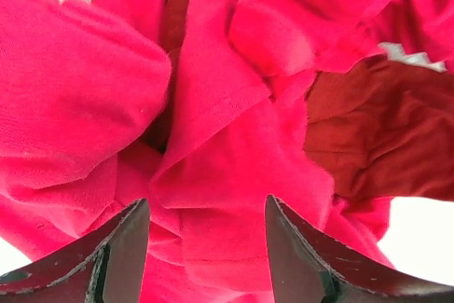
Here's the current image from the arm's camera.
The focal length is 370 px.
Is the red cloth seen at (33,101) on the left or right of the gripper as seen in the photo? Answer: Left.
